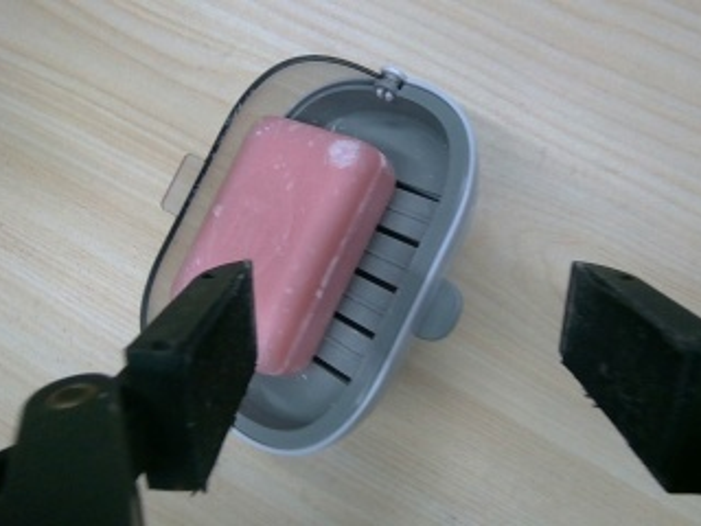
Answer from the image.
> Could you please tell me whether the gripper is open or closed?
The gripper is open.
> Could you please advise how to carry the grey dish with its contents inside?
Keep it level and grip gently.
> How much distance separates the camera from the surface at column 382, row 404 in metres? Digits only.
0.200
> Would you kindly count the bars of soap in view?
There is one bar of soap.
